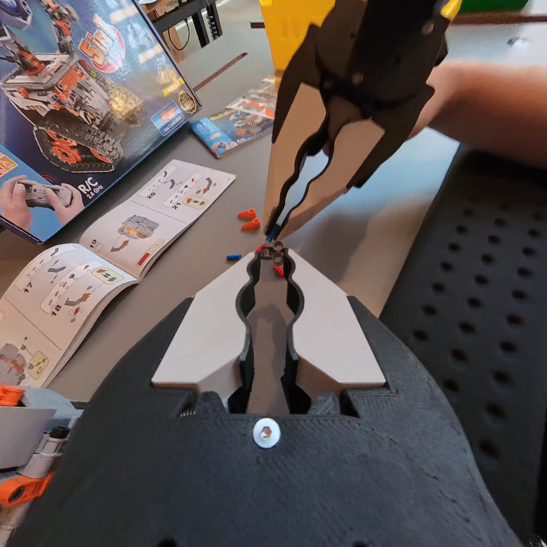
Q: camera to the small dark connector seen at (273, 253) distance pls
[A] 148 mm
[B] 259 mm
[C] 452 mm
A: A
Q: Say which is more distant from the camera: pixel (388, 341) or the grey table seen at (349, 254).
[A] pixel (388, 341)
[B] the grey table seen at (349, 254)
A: B
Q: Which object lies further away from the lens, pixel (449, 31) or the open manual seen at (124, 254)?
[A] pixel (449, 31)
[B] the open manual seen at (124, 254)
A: A
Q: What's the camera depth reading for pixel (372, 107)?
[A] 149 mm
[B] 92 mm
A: A
